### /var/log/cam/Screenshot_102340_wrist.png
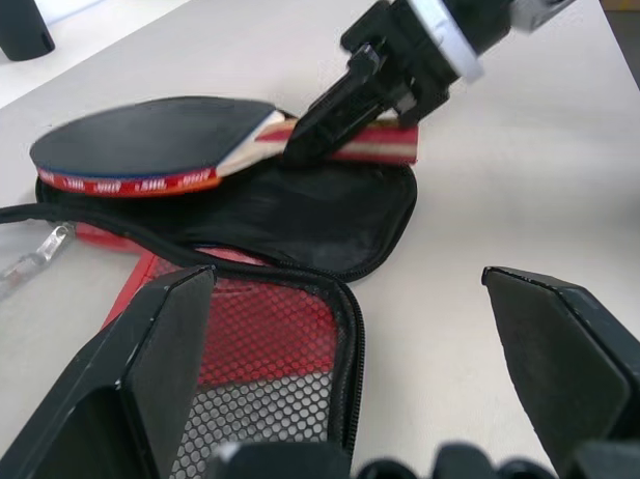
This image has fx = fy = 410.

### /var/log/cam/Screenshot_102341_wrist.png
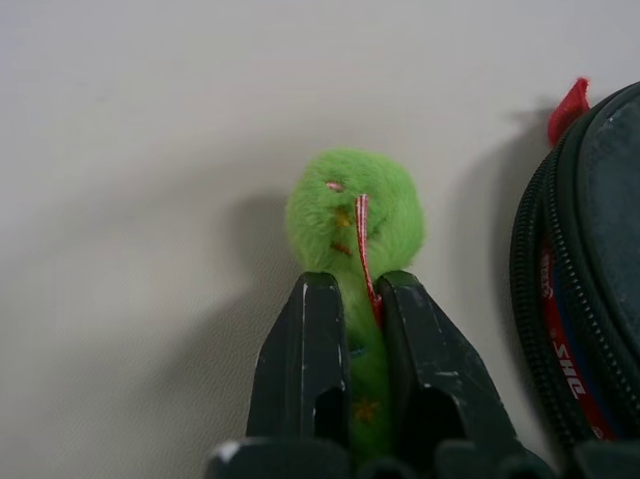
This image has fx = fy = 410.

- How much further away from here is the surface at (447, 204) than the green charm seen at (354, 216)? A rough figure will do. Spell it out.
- three centimetres
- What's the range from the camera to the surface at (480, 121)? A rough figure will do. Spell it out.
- fourteen centimetres
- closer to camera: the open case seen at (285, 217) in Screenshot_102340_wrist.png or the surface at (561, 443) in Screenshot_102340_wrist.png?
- the surface at (561, 443) in Screenshot_102340_wrist.png
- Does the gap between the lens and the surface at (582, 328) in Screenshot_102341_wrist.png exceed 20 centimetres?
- no
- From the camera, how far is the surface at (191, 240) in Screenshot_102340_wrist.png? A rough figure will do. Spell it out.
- twenty-two centimetres
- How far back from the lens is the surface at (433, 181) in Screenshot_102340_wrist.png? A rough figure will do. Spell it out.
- twenty-seven centimetres
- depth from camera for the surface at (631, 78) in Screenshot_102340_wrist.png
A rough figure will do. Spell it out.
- thirty-four centimetres
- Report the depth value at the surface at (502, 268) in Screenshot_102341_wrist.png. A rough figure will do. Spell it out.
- twelve centimetres
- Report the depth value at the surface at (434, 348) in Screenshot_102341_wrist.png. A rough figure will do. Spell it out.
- seven centimetres
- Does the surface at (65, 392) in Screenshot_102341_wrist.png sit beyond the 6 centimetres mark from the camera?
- yes
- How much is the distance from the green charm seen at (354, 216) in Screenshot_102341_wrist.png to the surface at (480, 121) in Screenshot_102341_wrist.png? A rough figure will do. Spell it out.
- eight centimetres
